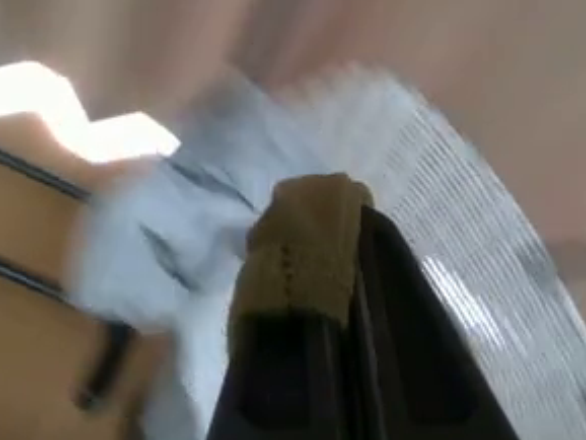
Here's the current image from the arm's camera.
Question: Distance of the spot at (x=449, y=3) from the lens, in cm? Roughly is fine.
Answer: 82 centimetres

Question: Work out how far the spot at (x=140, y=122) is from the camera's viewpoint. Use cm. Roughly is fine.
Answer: 97 centimetres

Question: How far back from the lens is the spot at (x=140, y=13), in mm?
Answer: 896 millimetres

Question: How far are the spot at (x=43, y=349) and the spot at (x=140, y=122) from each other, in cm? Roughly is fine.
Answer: 37 centimetres

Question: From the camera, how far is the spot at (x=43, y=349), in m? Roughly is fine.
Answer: 0.76 metres

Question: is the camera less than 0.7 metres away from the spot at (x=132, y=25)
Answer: No

